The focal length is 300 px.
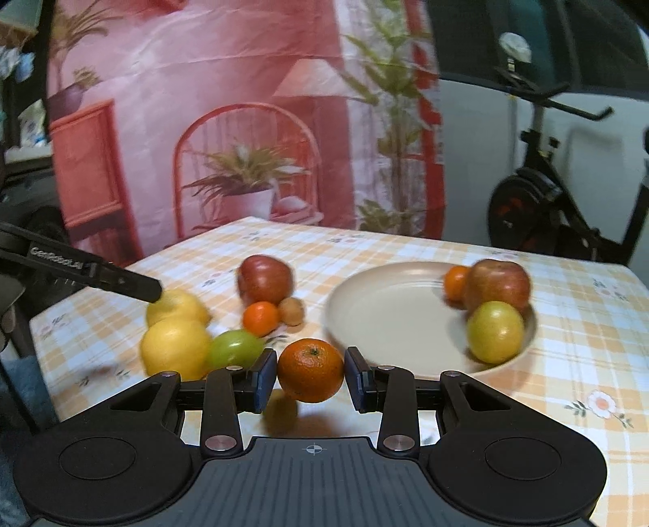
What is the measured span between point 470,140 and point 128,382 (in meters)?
1.65

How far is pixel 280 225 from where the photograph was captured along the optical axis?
64.8 centimetres

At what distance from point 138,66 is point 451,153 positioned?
1390 millimetres

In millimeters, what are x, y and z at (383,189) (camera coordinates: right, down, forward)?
(234, -302, 924)

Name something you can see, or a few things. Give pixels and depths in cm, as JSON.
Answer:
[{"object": "yellow-green fruit", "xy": [494, 332], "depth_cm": 18.2}, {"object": "small orange fruit", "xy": [455, 283], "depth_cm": 27.7}, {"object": "green stem scar", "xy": [314, 351], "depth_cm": 13.4}, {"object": "reddish apple", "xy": [497, 283], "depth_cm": 21.3}, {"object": "cream round plate", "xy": [389, 320], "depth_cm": 27.5}, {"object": "round green fruit", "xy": [235, 348], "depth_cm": 20.1}]

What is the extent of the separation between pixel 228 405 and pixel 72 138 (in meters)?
0.85

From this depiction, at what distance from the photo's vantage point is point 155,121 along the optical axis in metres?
0.61

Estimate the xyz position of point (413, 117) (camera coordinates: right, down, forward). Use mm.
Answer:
(342, -552, 857)

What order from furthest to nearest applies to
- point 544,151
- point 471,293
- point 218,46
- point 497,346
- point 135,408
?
point 544,151, point 218,46, point 471,293, point 497,346, point 135,408

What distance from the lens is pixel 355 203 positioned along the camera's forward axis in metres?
0.91

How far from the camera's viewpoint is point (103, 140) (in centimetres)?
56.9

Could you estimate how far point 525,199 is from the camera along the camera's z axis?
1.02m

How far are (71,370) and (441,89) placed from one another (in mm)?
1669

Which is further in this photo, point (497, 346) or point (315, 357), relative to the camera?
point (497, 346)

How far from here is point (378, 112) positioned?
32.04 inches

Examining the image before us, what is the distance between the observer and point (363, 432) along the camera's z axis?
171mm

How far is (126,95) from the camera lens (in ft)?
1.80

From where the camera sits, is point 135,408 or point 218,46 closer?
point 135,408
